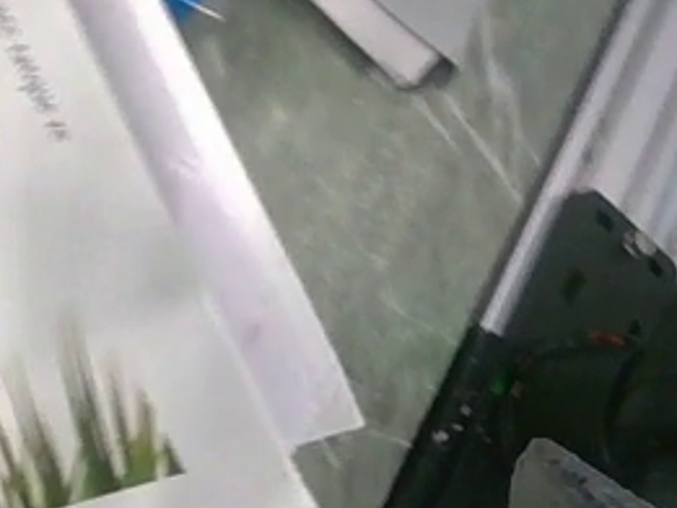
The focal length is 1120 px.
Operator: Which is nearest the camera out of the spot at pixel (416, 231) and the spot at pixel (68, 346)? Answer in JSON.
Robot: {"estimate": "spot at pixel (68, 346)"}
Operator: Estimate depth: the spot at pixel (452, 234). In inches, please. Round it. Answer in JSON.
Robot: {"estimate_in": 18}
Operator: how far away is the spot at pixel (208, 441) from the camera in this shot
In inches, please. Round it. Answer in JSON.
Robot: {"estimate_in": 9}
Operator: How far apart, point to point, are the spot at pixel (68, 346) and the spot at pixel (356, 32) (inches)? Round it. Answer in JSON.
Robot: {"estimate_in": 8}
